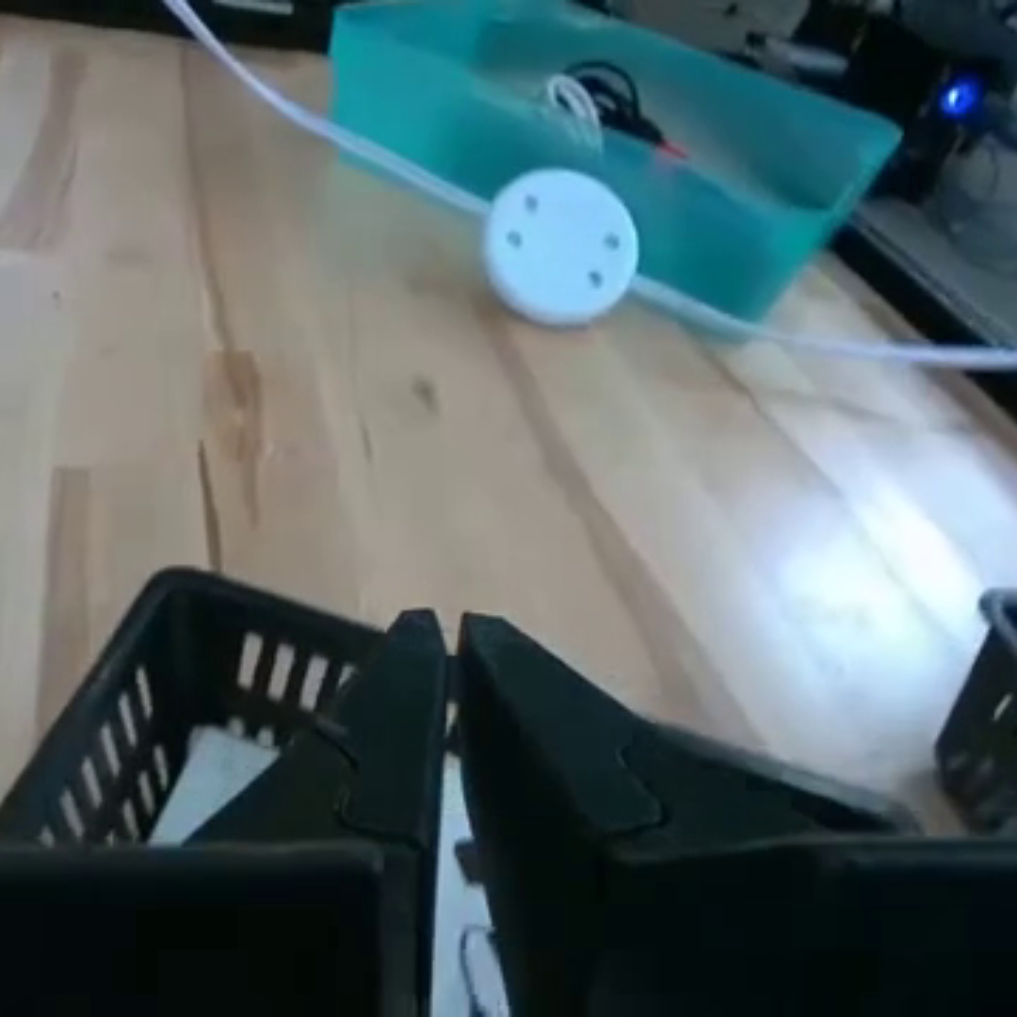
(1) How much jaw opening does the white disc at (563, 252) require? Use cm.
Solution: About 6.7 centimetres across.
